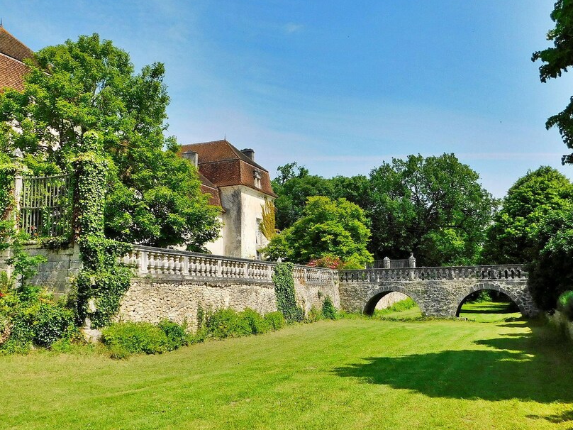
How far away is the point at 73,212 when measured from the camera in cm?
1189

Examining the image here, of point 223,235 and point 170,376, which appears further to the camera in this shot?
point 223,235

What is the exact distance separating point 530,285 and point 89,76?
1997cm

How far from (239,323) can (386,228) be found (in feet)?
118

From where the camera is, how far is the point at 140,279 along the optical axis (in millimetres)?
12623

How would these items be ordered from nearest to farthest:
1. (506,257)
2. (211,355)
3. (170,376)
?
1. (170,376)
2. (211,355)
3. (506,257)

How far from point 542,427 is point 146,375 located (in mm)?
6554

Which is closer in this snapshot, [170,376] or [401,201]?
[170,376]

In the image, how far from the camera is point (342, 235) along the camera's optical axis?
35.3m

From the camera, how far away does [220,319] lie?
50.0 ft

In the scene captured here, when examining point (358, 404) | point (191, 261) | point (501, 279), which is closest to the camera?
point (358, 404)

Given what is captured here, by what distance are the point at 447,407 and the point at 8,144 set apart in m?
17.7

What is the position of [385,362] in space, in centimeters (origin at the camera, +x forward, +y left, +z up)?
(1102, -218, -324)

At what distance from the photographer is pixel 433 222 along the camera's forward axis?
49550mm

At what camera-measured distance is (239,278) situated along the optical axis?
17.1 meters

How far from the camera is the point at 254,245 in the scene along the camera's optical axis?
3841cm

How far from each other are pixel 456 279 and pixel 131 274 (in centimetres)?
2092

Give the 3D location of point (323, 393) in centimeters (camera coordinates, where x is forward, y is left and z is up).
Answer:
(771, -56, -275)

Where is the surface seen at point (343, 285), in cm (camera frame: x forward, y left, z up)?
(2934, -335, -415)

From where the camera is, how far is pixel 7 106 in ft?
59.7

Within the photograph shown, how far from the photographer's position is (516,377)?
9.15 m

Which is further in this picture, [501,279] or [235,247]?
[235,247]

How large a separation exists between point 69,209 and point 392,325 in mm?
15751
